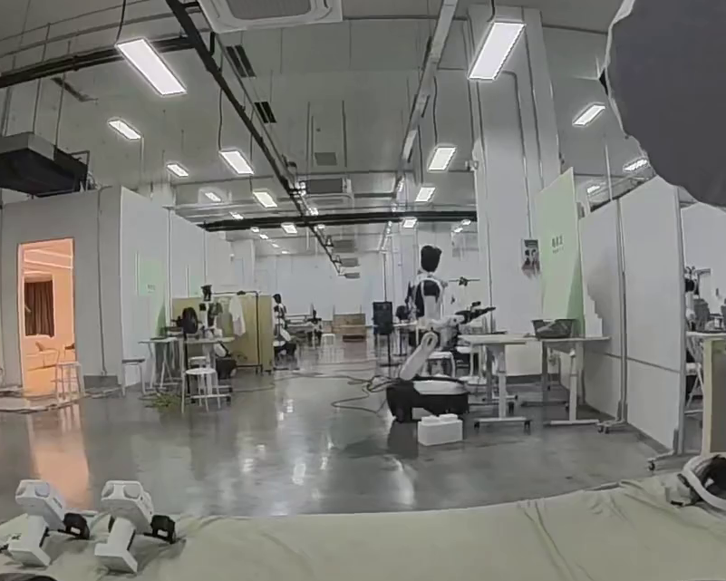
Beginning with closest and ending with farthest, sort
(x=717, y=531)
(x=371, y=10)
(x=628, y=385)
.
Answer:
(x=717, y=531) → (x=628, y=385) → (x=371, y=10)

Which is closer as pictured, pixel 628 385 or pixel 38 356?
pixel 628 385

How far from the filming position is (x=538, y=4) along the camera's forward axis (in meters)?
5.901

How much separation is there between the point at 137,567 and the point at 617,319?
372.4 centimetres

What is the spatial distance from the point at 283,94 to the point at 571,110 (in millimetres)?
4534

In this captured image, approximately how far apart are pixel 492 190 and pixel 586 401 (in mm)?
3064

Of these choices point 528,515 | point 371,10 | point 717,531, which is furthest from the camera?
point 371,10

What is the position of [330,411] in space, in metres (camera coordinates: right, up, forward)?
(-0.335, -1.227, 5.142)

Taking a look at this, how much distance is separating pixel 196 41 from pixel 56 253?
431.5 cm

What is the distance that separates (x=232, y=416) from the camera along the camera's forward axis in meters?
5.062

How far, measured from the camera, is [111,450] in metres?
3.742

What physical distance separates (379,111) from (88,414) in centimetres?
636.4

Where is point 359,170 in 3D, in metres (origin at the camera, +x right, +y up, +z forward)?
(-0.060, 1.939, 8.203)

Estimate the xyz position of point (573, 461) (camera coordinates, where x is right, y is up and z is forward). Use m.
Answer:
(1.337, -1.069, 2.962)

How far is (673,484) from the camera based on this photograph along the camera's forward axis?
1.129m

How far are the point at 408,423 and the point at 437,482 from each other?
1579mm

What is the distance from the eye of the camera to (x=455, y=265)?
7440mm

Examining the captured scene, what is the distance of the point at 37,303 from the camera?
6708 mm

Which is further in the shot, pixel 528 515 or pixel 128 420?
pixel 128 420

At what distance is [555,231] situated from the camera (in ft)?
14.701

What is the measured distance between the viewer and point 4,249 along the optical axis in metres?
6.593

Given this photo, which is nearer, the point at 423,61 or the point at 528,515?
the point at 528,515

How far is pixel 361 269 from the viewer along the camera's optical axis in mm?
7838
